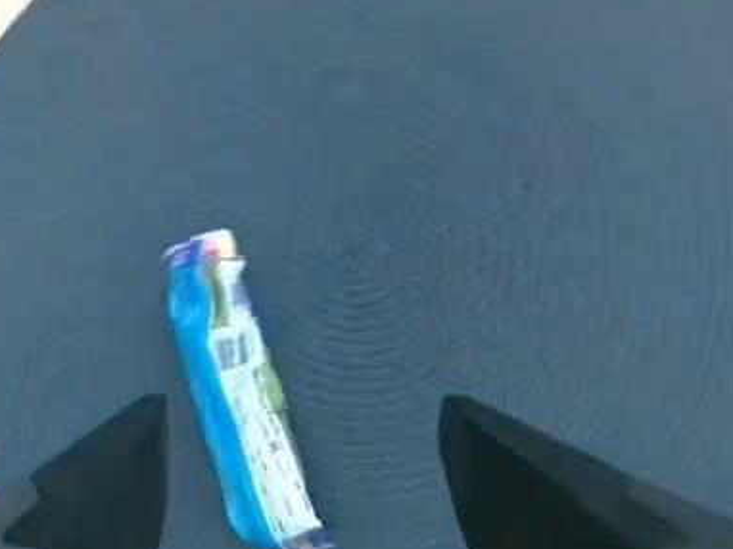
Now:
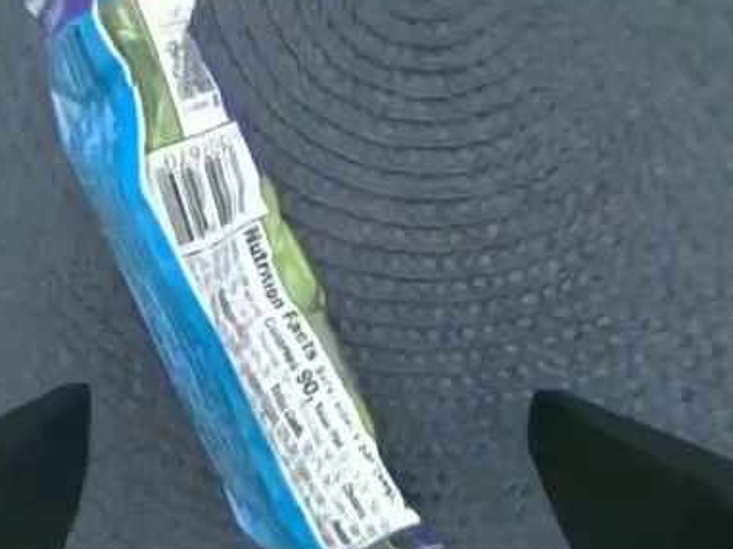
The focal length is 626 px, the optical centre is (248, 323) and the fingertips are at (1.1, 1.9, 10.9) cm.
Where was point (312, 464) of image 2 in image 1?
[270, 486]
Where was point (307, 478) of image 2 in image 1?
[267, 494]
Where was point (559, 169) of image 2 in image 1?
[408, 357]
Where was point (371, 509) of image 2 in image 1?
[296, 513]
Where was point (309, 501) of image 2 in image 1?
[267, 507]
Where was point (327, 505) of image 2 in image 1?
[275, 509]
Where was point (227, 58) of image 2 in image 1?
[255, 287]
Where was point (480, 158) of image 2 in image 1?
[372, 348]
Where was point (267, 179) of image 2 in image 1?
[267, 345]
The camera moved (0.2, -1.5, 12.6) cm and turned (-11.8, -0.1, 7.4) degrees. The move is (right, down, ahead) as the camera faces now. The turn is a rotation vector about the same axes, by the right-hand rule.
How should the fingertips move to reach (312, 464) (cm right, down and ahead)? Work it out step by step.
Same point in image 1: (270, 486)
Lens distortion: small
With the camera's turn undone = (270, 486) rotated by (11.8, 0.1, -7.4) degrees = (282, 350)
Disparity in y = 350 - 464 = -114 px
Pixels from centre = 350 - 323 = 27 px
Depth = (focal length × move down - pixels from centre × move ahead) / disparity = (626 × (-1.5) - 27 × 12.6) / (-114) = (-939 - 340.2) / (-114) = -1279.2 / (-114) = 11.2 cm
Right of the camera = (x - centre x) × depth / focal length = (312 - 248) × 11.2 / 626 = 1.1 cm
Down from the camera = (y - centre y) × depth / focal length = (464 - 323) × 11.2 / 626 = 2.5 cm
Offset = (right, down, depth) - fingertips = (1.1, 2.5, 11.2) - (1.1, 1.9, 10.9) = (0.0, 0.6, 0.3) cm
Would the fingertips close on that exact spot? yes
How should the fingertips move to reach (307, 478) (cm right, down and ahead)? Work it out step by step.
Same point in image 1: (267, 494)
Lens distortion: small
With the camera's turn undone = (267, 494) rotated by (11.8, 0.1, -7.4) degrees = (280, 358)
Disparity in y = 358 - 478 = -120 px
Pixels from centre = 358 - 323 = 35 px
Depth = (focal length × move down - pixels from centre × move ahead) / disparity = (626 × (-1.5) - 35 × 12.6) / (-120) = (-939 - 441) / (-120) = -1380 / (-120) = 11.5 cm
Right of the camera = (x - centre x) × depth / focal length = (307 - 248) × 11.5 / 626 = 1.1 cm
Down from the camera = (y - centre y) × depth / focal length = (478 - 323) × 11.5 / 626 = 2.8 cm
Offset = (right, down, depth) - fingertips = (1.1, 2.8, 11.5) - (1.1, 1.9, 10.9) = (0.0, 0.9, 0.6) cm
Would the fingertips close on that exact spot? maybe
